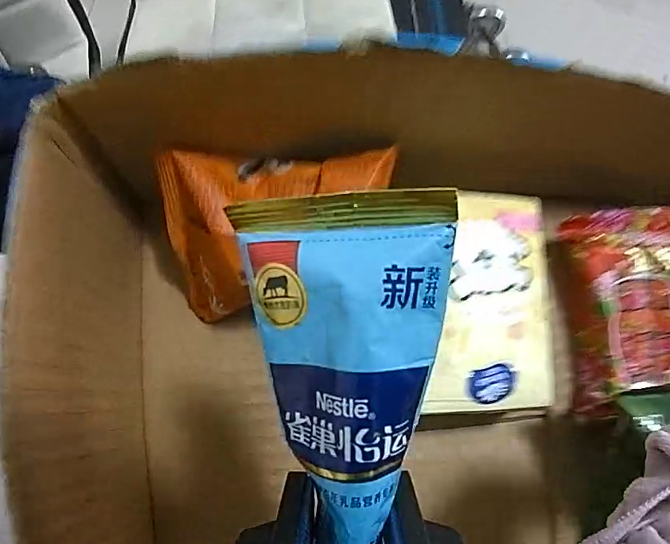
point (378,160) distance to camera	0.19 meters.
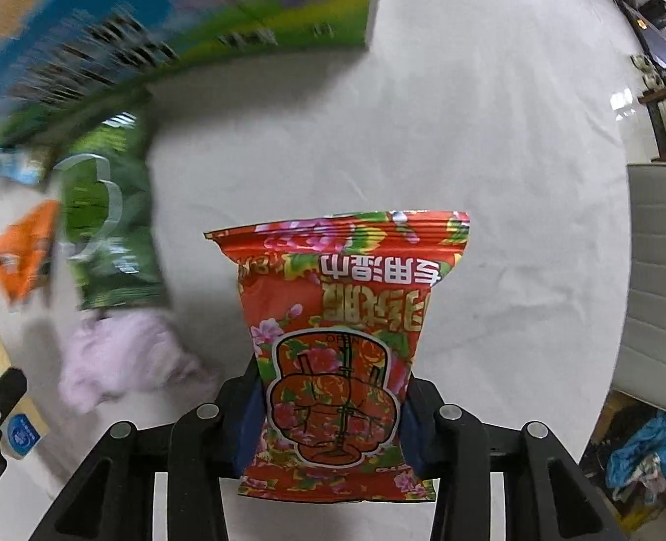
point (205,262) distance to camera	0.15 meters.
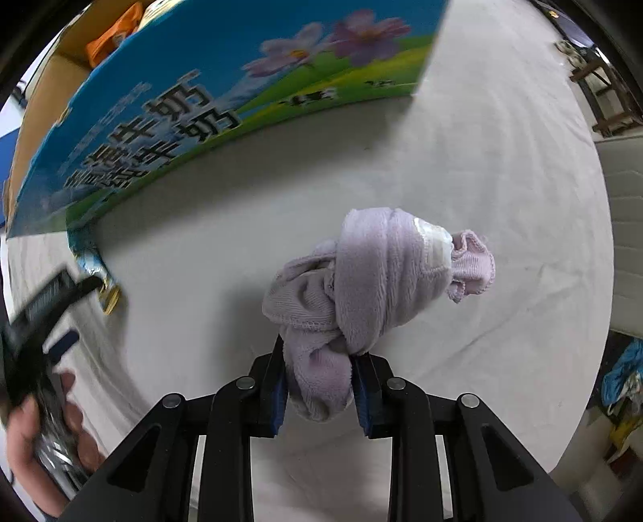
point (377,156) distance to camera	0.15 meters.
